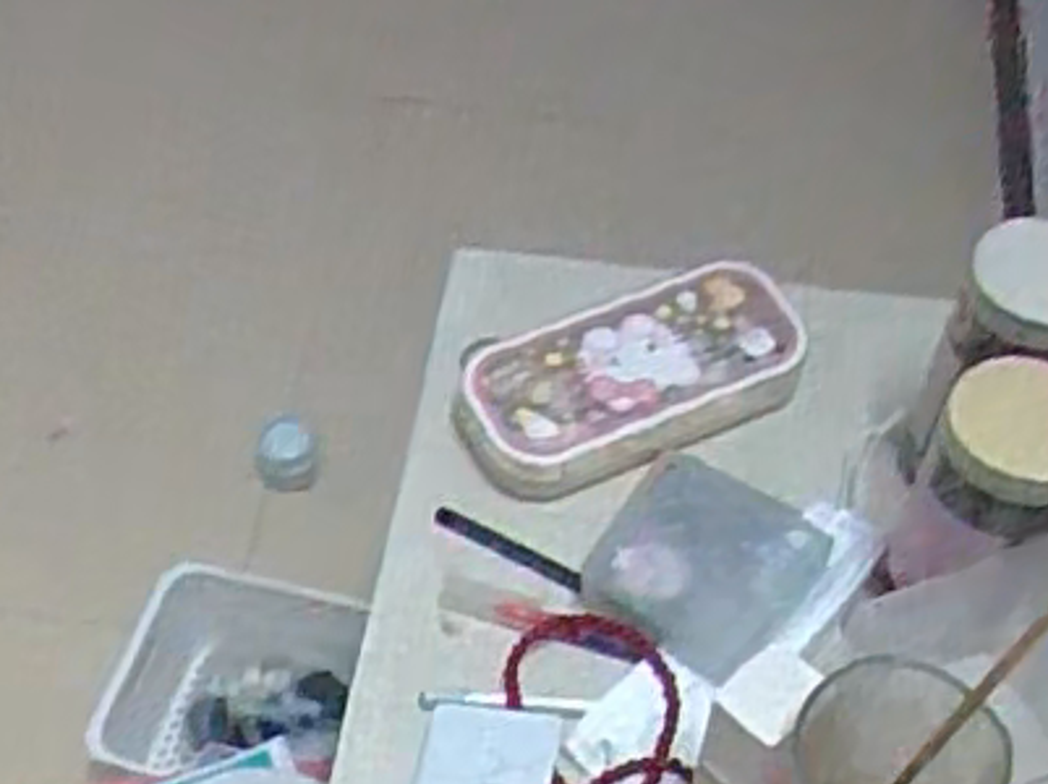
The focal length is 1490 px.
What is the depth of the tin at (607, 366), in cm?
70.7
